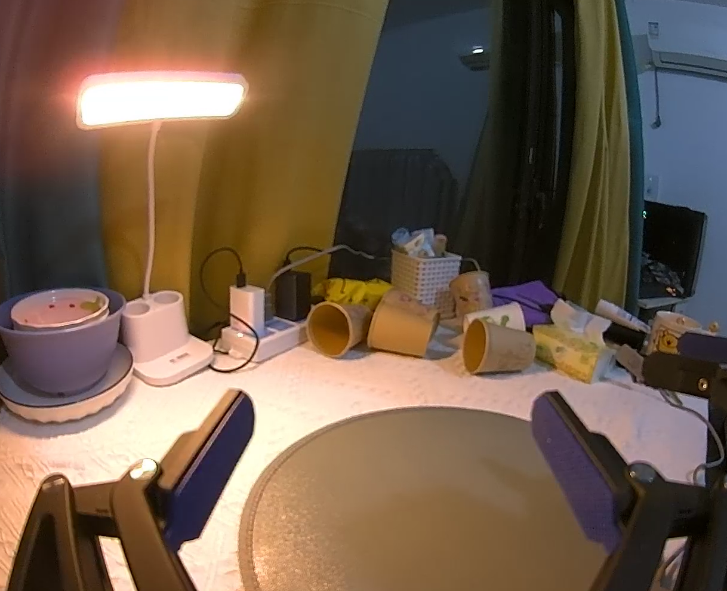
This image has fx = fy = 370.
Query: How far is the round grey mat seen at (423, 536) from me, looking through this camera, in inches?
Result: 8.0in
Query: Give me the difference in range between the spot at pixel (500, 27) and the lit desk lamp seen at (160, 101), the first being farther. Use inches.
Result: 33.2in
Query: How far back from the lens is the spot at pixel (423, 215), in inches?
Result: 40.8in
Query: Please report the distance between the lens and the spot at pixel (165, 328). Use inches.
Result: 15.5in
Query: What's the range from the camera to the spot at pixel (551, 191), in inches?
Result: 43.6in
